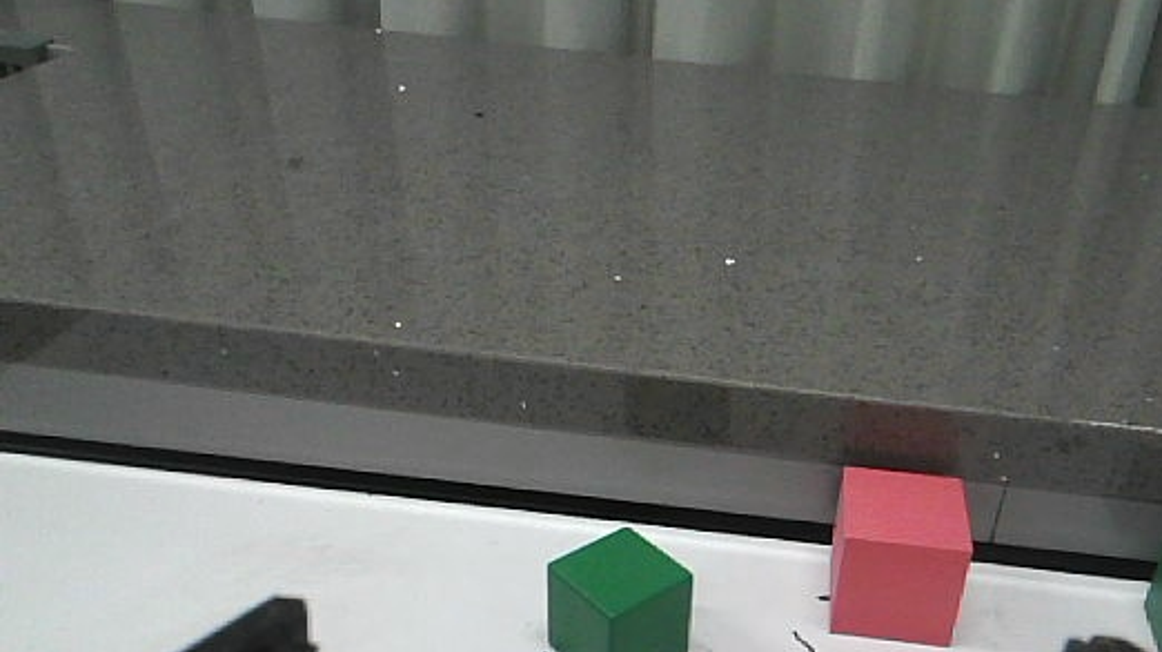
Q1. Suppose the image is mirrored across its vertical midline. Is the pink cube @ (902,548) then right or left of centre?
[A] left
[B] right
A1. A

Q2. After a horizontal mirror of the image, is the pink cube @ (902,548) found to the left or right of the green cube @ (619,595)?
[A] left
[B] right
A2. A

